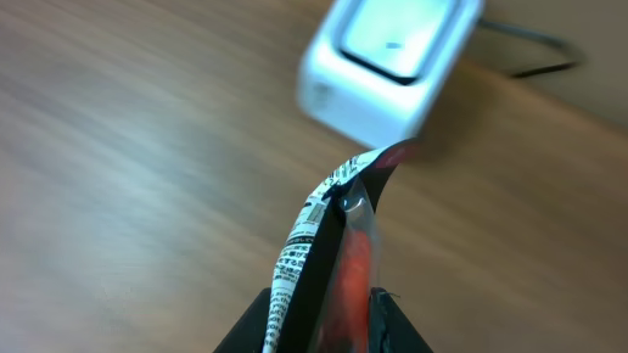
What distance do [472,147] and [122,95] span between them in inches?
11.83

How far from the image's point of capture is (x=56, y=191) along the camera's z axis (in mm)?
310

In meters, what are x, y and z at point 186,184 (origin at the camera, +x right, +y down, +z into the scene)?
(-0.099, 0.006, 0.311)

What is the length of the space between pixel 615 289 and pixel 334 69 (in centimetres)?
25.6

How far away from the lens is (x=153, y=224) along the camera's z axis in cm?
29.9

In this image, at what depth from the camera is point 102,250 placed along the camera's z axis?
0.293 meters

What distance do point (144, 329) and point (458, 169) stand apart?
25.8 centimetres

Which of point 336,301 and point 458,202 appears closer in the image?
point 336,301

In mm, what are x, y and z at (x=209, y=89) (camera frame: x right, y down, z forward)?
(-90, -76, 342)

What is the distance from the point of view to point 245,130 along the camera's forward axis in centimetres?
32.8

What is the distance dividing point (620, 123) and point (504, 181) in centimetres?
12.6

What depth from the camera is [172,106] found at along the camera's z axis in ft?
1.104

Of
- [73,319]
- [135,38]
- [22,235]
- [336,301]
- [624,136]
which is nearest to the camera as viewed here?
[336,301]

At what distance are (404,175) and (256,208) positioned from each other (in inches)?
4.68

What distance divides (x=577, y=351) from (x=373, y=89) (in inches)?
8.88

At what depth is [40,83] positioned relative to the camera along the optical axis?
0.346 meters

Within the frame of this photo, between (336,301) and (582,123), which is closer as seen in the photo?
(336,301)

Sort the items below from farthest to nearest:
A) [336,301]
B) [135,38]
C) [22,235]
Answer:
1. [135,38]
2. [22,235]
3. [336,301]

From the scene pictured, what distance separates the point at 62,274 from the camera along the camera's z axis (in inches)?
11.28

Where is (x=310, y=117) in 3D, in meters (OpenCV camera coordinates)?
(-0.002, -0.050, 0.331)

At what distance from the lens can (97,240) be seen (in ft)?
0.969

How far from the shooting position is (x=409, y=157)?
318 mm

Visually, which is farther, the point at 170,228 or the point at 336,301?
the point at 170,228
